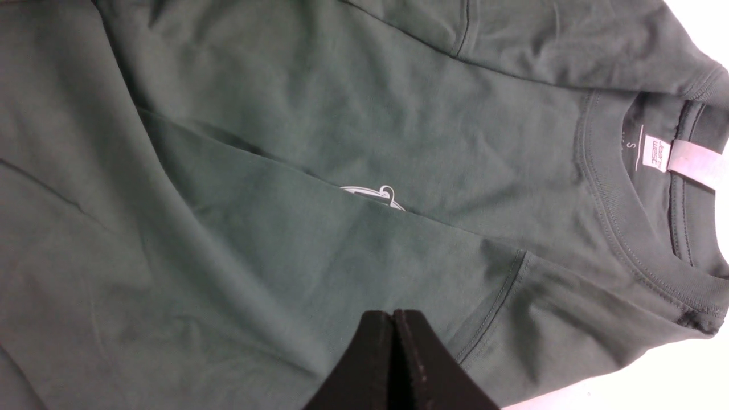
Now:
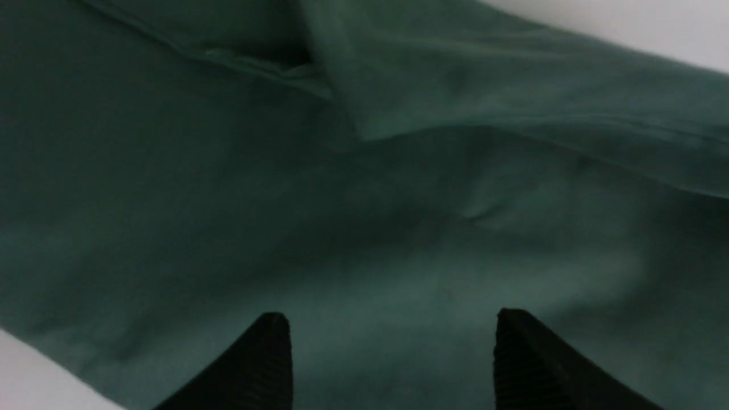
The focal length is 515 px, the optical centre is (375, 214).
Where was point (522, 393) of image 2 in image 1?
on the gripper
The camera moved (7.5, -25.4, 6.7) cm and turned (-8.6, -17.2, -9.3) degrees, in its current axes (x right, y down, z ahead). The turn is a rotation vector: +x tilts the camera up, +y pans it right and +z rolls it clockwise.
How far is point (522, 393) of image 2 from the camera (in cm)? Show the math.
In image 1: it moves with the camera, so can't triangulate
Depth by eye ≈ 9.9 cm
